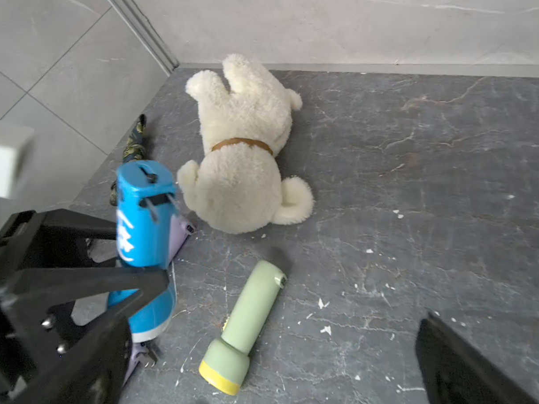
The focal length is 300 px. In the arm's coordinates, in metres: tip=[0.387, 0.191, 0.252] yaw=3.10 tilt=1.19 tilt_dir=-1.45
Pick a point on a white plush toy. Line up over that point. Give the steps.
White plush toy: at (237, 195)
Going straight down, the gripper lands at: (377, 393)
Gap right in the picture ≈ -0.112 m
Gap up in the picture ≈ 0.169 m
Picture right, in the arm's axes = (cos(yaw), sin(yaw)) = (cos(3.10), sin(3.10)) = (-0.999, 0.042)
Picture up, in the arm's axes = (-sin(yaw), cos(yaw)) = (-0.042, -0.999)
Move = gap right × picture right + gap up × picture up = -0.112 × (-0.999, 0.042) + 0.169 × (-0.042, -0.999) = (0.105, -0.174) m
New position = tip + move = (0.387, 0.191) + (0.105, -0.174) = (0.492, 0.017) m
Distance to move = √(0.105² + (-0.174)²) = 0.203 m
Lined up before moving (within 0.02 m)? 0.203 ≥ 0.02, so no
